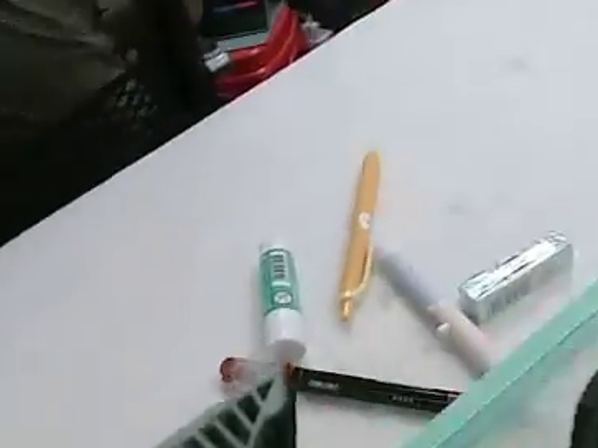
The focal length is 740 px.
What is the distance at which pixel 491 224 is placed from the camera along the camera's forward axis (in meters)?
0.41

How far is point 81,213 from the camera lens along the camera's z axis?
519mm

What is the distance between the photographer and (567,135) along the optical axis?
448 mm

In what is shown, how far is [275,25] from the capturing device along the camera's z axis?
1.45m

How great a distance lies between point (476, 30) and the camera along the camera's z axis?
581mm

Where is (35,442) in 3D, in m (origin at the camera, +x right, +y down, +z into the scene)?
(-0.130, 0.108, 0.375)

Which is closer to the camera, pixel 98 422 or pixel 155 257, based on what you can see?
pixel 98 422

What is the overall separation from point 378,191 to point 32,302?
0.22 m

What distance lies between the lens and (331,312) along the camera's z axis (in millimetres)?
388

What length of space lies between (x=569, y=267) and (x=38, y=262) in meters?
0.33

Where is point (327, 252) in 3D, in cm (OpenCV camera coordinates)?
(1.6, 1.7, 42.5)

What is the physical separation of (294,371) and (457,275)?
0.331 feet

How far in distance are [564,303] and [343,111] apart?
0.24m

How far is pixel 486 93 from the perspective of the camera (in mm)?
509

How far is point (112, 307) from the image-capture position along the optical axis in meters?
0.44

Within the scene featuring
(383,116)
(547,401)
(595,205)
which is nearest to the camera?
(547,401)

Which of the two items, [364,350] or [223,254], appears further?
[223,254]

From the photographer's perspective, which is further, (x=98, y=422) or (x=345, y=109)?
(x=345, y=109)

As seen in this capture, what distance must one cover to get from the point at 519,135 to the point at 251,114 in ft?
0.67

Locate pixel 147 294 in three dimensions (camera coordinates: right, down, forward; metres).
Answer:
(-0.088, 0.041, 0.437)

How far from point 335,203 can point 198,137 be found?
0.489 feet

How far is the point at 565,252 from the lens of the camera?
36.0 centimetres

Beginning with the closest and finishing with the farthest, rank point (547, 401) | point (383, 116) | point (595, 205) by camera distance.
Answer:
point (547, 401) → point (595, 205) → point (383, 116)
